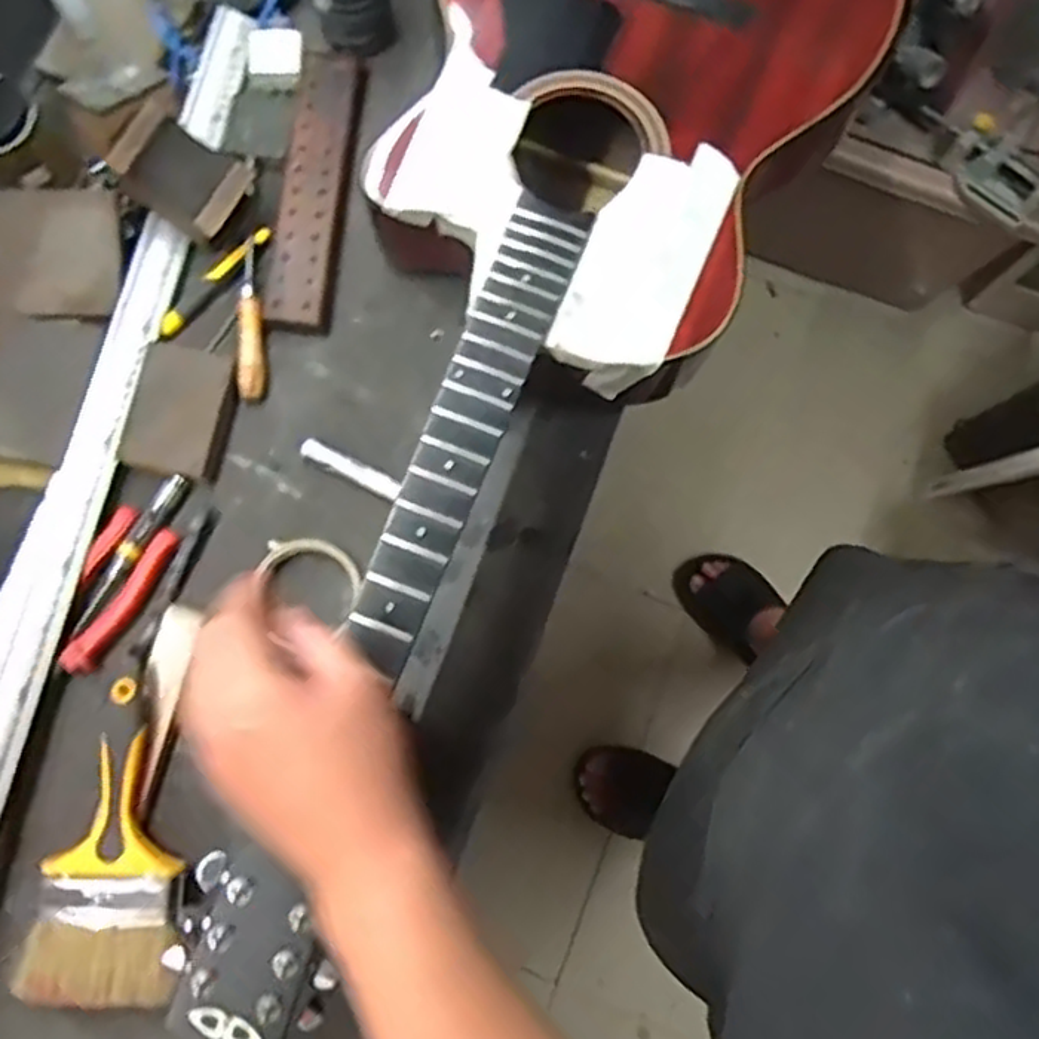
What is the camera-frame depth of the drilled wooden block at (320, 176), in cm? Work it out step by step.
Opposite edges: (335, 53), (291, 330)
Real size across the view ≈ 23.5 cm
Size in pixels = √((335 − 291)² + (330 − 53)²) = 280 px
Focal length ≈ 900 px
Depth = focal length × real size / size in pixels = 900 × 23.5 / 280 = 75.5 cm
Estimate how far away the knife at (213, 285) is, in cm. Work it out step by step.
Opposite edges: (158, 335), (269, 227)
Real size across the view ≈ 12.8 cm
Size in pixels = √((269 − 158)² + (335 − 227)²) = 155 px
Depth = focal length × real size / size in pixels = 900 × 12.8 / 155 = 74.3 cm
